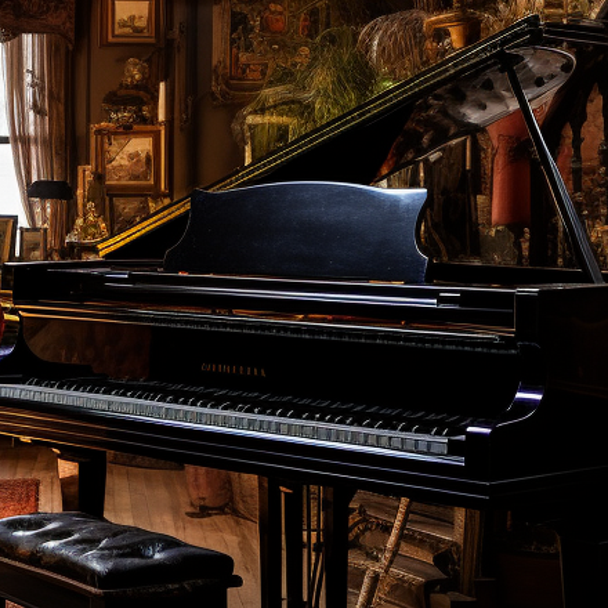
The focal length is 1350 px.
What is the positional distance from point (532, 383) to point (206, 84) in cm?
681

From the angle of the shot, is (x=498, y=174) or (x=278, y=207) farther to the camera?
(x=498, y=174)

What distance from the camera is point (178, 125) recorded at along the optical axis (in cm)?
933

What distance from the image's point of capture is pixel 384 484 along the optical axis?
9.65 feet

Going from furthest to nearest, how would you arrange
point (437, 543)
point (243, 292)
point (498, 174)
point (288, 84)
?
point (288, 84) > point (498, 174) > point (437, 543) > point (243, 292)

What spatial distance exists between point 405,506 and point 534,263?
78.7 inches

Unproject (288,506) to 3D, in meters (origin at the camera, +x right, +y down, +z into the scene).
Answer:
(-0.05, 0.55, 3.70)

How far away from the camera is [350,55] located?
7.92m

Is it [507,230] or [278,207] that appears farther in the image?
[507,230]

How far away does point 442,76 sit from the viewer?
11.4 feet

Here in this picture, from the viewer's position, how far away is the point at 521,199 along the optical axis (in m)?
6.01

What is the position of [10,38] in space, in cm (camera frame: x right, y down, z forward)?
(-203, -184, 912)

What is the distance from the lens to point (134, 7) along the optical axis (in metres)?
9.18

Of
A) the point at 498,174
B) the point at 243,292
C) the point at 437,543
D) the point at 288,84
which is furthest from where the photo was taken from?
the point at 288,84

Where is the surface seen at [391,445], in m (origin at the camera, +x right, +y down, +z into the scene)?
(0.18, 0.30, 2.93)

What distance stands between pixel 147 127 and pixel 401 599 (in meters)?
5.17

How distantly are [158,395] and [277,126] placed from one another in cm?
512

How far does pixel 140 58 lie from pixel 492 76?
237 inches

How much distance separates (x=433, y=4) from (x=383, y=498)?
13.9 ft

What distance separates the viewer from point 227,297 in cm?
343

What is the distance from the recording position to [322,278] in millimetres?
3481

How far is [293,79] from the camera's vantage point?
8.28 metres

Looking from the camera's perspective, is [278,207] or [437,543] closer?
[278,207]
